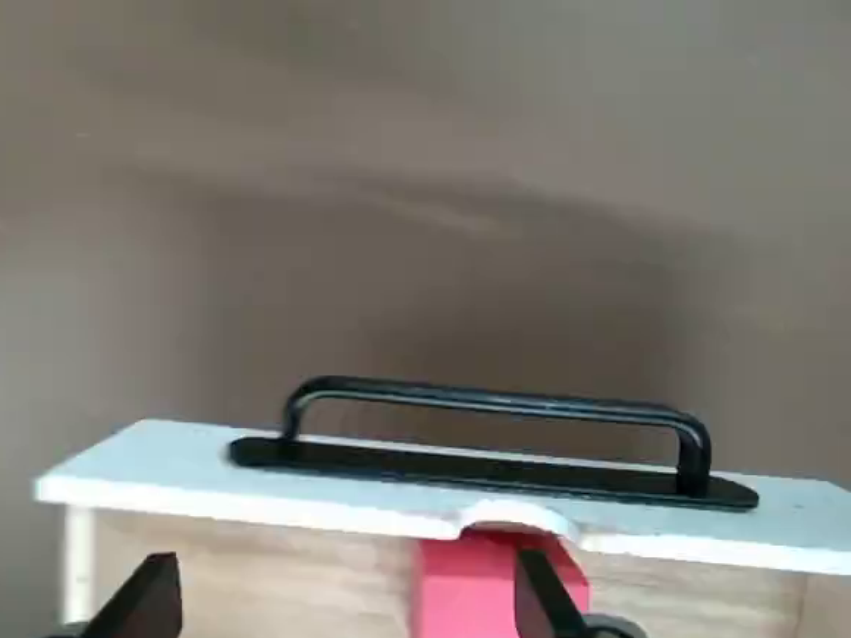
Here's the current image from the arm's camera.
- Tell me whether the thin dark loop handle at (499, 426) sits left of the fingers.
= No.
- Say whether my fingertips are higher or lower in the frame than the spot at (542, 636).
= Higher.
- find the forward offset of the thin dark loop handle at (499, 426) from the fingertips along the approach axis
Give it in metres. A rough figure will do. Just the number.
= 0.21
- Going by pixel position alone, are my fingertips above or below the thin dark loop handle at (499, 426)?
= Below.
